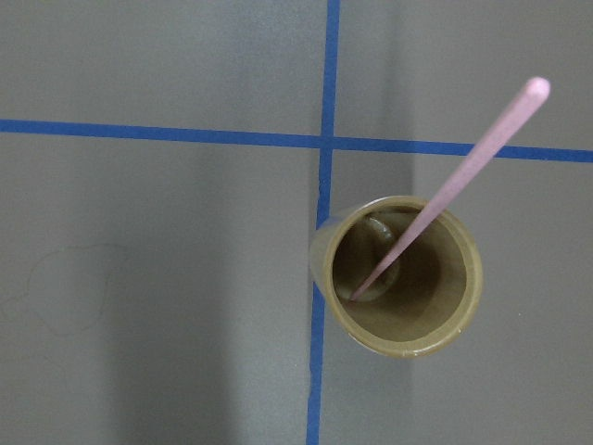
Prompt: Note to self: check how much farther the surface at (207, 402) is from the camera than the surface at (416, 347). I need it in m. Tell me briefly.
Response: By about 0.122 meters.

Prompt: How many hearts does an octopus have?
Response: An octopus has three hearts.

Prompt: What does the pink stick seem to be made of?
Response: Plastic, by the look of it.

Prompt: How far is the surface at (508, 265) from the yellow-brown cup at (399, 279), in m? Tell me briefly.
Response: 0.097 meters

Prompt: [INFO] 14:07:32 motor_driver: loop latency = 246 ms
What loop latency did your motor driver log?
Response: The logged loop latency was 246 ms.

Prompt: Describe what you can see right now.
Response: I'm looking down at a grey surface crossed by two thin blue lines, one running up and down and the other side to side. A yellow-brown cup sits over the vertical line, with a long pink stick leaning inside it.

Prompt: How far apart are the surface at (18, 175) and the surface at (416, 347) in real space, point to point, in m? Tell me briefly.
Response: Approximately 0.318 meters.

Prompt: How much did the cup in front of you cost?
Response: I can't tell from the photo.

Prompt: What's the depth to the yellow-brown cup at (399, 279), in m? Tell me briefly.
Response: Maybe 0.329 meters.

